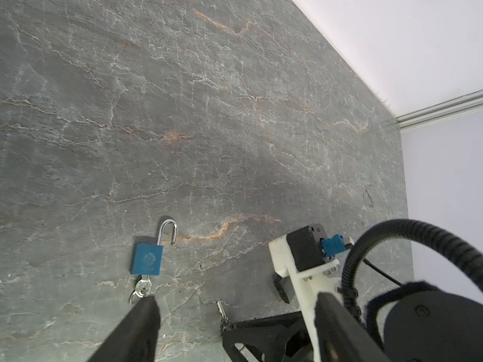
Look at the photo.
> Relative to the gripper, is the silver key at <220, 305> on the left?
Yes.
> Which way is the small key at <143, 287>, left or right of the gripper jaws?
Left.
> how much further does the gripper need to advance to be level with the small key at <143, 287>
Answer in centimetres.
9.3 centimetres.
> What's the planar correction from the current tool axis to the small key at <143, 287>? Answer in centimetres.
Left: 7.6 centimetres and down: 10.0 centimetres.
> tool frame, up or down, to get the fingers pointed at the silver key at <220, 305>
Down.
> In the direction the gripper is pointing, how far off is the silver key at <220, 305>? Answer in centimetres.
11.9 centimetres.
